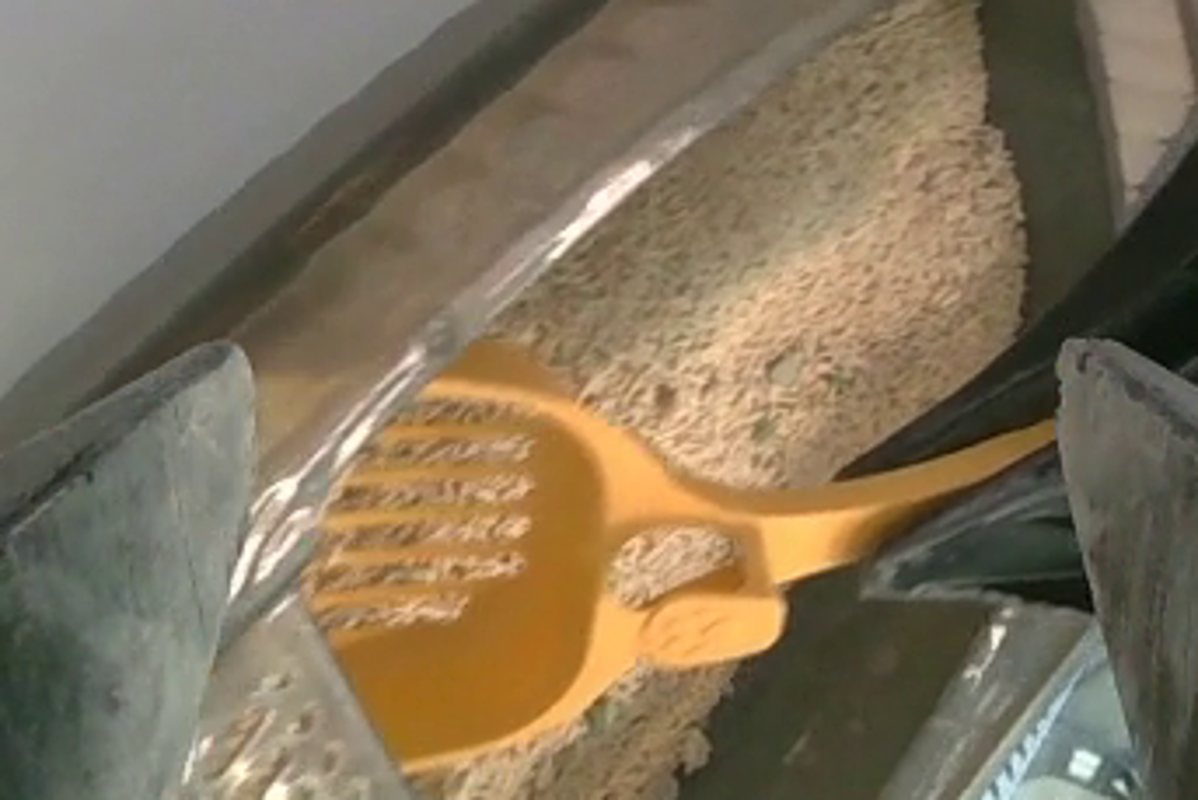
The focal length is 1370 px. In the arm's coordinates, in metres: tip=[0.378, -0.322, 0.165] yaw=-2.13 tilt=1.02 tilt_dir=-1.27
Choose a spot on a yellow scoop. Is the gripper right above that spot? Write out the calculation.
Yellow scoop: at (480, 637)
Where the gripper would land: (263, 267)
Offset right in the image: about 0.049 m
Offset up in the image: about -0.085 m
Image right, in the arm's axes = (cos(yaw), sin(yaw)) = (cos(-2.13), sin(-2.13)) = (-0.531, -0.848)
Image up, in the arm's axes = (-sin(yaw), cos(yaw)) = (0.848, -0.531)
Move = offset right * image right + offset up * image up = 0.049 * (-0.531, -0.848) + (-0.085) * (0.848, -0.531) = (-0.098, 0.004) m
Goal = tip + move = (0.378, -0.322) + (-0.098, 0.004) = (0.280, -0.318) m
Length of the move = sqrt((-0.098)^2 + 0.004^2) = 0.098 m
Lined up (within 0.02 m)? 0.098 >= 0.02, so no
